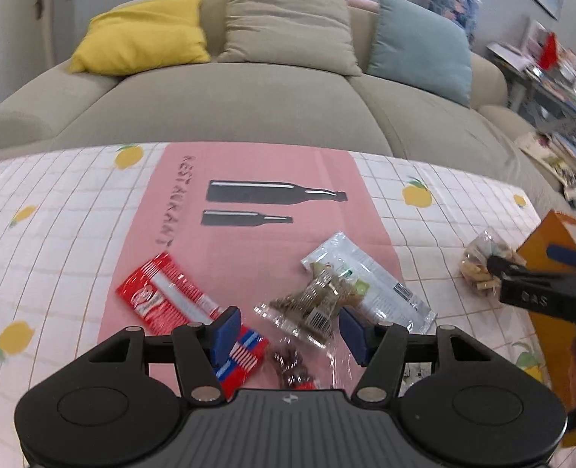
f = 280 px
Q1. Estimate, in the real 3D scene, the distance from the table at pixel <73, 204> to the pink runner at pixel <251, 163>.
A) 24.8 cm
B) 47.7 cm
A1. A)

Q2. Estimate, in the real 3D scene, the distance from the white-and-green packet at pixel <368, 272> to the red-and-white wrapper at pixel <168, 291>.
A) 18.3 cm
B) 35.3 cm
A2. A)

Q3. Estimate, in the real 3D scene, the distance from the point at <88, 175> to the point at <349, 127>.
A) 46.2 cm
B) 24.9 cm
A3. A)

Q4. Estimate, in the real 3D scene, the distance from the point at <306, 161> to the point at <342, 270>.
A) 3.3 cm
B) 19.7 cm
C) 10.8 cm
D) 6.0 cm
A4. B)

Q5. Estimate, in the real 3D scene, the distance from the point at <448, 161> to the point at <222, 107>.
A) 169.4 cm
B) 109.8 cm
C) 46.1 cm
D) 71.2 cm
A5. C)

